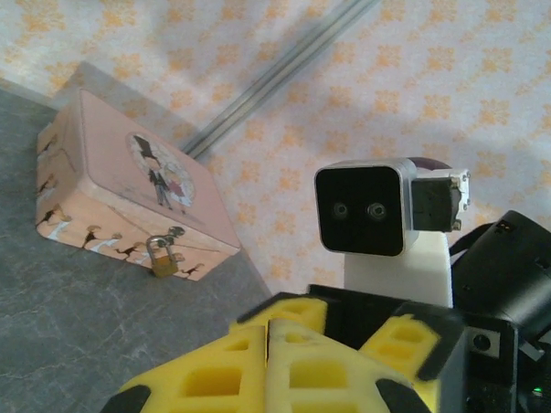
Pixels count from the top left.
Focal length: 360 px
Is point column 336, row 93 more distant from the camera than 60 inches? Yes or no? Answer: No
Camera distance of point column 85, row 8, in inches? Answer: 18.2 inches
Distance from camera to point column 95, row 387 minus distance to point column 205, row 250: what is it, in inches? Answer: -6.8 inches
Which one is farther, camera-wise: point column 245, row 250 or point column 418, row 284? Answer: Point column 245, row 250
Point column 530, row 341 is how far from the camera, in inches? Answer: 7.9 inches
